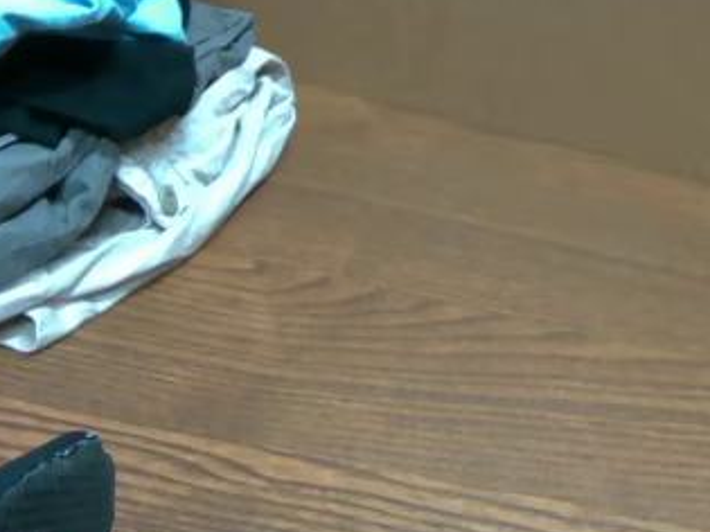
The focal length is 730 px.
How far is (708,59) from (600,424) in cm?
35.2

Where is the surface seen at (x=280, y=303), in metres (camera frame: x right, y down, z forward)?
(-0.036, 0.018, 0.383)

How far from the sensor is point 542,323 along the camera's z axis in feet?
1.32

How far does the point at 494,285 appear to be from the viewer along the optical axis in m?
0.42

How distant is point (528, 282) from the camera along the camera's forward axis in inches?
17.04

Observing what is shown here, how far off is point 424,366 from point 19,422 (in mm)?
171

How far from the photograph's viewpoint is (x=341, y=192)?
48.1 centimetres

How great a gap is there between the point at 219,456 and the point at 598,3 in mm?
431

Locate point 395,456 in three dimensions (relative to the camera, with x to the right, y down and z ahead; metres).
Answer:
(0.018, 0.079, 0.314)

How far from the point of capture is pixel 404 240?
1.469 ft

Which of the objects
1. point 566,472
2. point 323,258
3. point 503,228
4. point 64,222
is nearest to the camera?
point 566,472

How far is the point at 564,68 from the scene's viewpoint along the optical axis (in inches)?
22.34

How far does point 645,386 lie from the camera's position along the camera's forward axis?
0.37 m

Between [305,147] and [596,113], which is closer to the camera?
[305,147]

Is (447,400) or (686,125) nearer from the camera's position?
(447,400)

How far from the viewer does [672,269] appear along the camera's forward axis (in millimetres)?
472

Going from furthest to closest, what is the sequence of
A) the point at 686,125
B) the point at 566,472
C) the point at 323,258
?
the point at 686,125, the point at 323,258, the point at 566,472

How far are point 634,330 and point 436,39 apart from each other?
28.9 centimetres

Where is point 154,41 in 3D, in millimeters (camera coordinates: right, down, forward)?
(-95, -109, 365)

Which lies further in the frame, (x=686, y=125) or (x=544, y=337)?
(x=686, y=125)

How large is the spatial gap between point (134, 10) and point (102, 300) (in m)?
0.14

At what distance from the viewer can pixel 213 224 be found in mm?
408

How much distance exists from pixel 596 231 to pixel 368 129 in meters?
0.19
